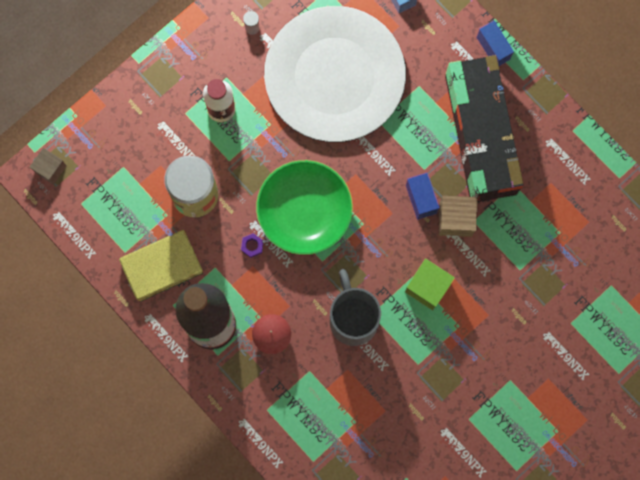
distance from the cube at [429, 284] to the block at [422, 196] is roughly 0.14 metres
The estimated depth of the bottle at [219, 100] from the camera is 2.03 metres.
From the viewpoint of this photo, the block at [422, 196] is 2.05 metres away.
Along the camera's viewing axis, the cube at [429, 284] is 2.02 metres out.
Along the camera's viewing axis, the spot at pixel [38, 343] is 2.93 metres out.
